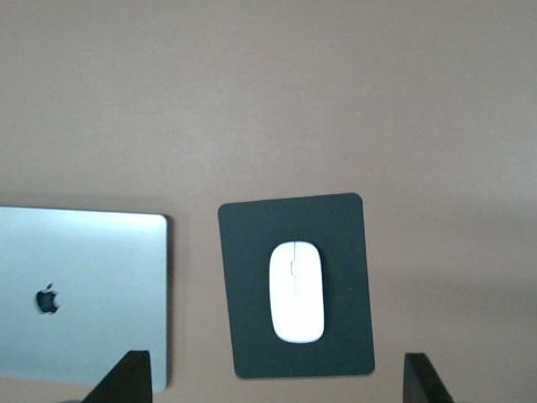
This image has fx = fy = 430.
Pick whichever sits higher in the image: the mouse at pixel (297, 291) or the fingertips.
the mouse at pixel (297, 291)
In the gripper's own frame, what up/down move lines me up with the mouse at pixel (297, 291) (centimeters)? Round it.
5 centimeters down
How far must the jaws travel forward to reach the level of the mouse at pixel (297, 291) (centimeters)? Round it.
about 30 centimeters
